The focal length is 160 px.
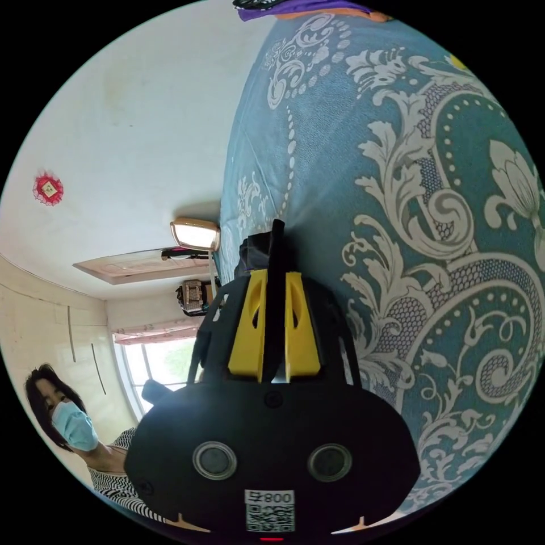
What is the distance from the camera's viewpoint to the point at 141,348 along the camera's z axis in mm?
3475

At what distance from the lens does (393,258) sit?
0.410 ft

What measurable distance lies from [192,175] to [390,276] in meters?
1.318

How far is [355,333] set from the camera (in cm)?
18.0

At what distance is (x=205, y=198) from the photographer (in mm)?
1236

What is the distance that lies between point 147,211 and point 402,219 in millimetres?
1720

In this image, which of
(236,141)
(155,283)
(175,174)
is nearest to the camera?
(236,141)

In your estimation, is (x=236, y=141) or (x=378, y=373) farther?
(x=236, y=141)

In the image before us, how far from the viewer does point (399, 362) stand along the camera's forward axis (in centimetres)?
11.8

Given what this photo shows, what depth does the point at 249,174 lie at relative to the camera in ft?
1.640

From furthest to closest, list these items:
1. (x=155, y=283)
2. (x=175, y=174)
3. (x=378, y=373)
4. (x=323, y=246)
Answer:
(x=155, y=283) > (x=175, y=174) > (x=323, y=246) > (x=378, y=373)

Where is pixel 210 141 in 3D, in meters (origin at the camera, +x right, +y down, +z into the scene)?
(-0.384, -0.828, 0.708)

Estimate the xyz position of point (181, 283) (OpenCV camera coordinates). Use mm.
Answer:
(-2420, 133, 3772)

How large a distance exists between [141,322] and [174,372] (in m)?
1.805

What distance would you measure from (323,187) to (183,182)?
124.7 cm

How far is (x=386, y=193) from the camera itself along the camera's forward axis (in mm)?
115

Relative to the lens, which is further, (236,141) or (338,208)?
(236,141)

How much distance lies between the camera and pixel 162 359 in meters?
3.720

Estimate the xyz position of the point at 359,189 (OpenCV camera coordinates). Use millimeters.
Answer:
(93, -96, 144)

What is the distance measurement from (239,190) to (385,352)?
2.467 ft

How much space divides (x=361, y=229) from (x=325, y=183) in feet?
0.292

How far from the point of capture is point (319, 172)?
0.196 m

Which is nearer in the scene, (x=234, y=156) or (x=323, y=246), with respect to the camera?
(x=323, y=246)
